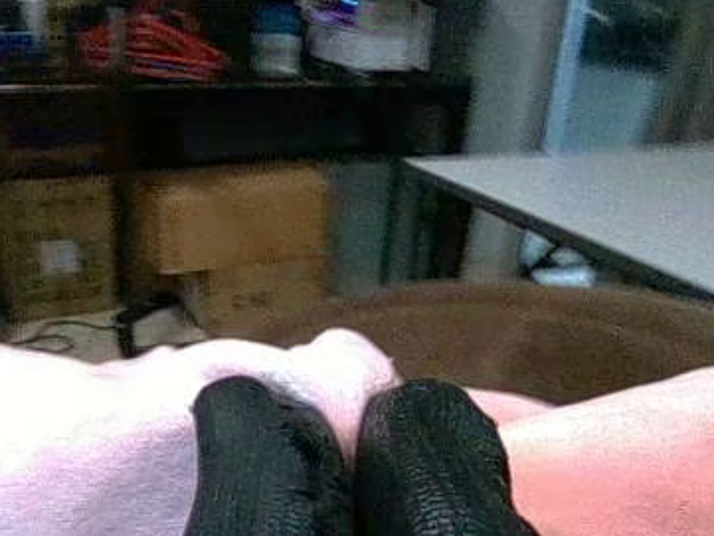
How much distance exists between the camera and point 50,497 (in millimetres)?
102

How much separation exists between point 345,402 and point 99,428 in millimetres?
35

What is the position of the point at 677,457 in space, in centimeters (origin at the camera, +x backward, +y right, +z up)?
(-10.8, 4.2, -2.5)

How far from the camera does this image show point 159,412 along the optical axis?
0.104 meters

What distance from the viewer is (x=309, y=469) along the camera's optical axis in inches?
2.84

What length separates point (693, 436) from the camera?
0.110 m

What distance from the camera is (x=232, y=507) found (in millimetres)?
67

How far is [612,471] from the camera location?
4.35 inches

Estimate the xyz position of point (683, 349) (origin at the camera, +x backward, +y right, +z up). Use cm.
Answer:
(-59.6, 23.3, -6.0)

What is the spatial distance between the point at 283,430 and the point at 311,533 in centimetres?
1.7

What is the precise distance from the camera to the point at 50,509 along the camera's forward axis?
0.102 meters

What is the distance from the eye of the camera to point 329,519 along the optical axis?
0.219 ft

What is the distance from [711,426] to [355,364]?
49 mm

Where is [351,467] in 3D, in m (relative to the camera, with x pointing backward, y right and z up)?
(-0.088, -0.001, -0.022)

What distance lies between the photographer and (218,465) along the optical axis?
0.244 ft

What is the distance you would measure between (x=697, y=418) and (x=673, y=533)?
0.63 inches
